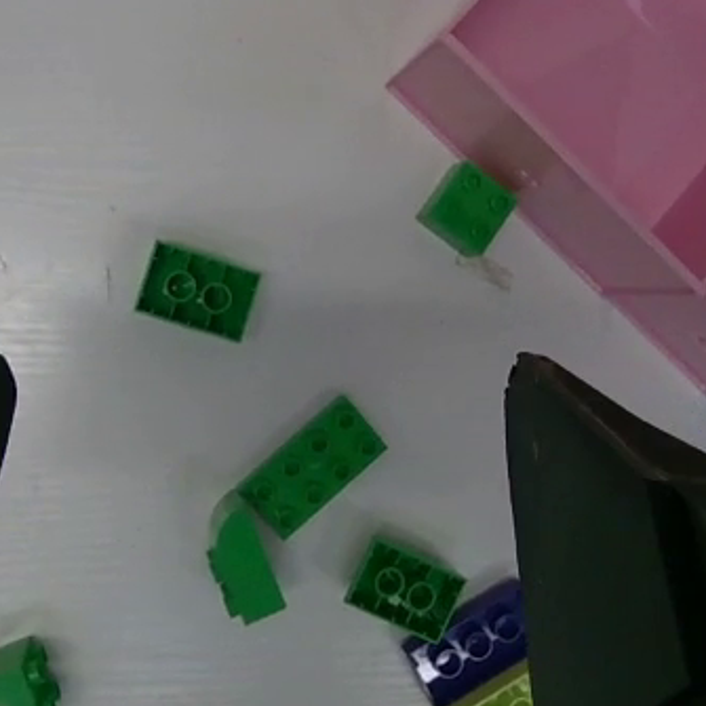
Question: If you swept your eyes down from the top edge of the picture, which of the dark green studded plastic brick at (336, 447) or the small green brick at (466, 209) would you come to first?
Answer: the small green brick

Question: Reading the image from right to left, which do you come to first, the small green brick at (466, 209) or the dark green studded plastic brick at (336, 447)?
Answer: the small green brick

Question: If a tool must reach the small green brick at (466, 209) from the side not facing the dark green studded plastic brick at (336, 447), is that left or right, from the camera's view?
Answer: right

